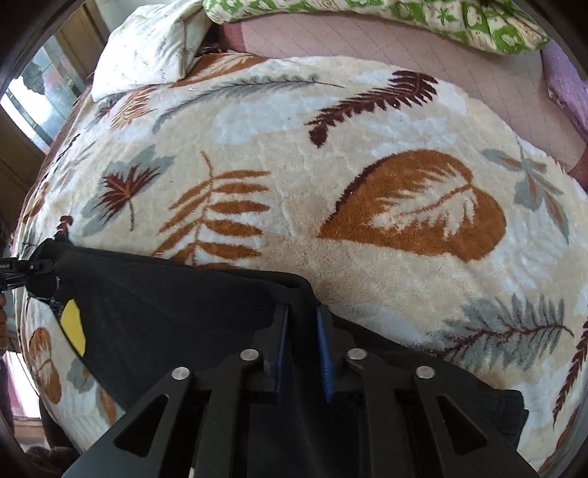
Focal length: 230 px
depth at the plush blanket at (331, 166): 7 inches
the pants at (165, 305) depth value: 5 inches
depth at the spot at (226, 119): 8 inches
line length the pants at (165, 305) to the plush blanket at (331, 166): 6 inches
the spot at (300, 213) distance from lens: 6 inches
shallower of the spot at (267, 238) and the spot at (404, 352): The spot at (404, 352)
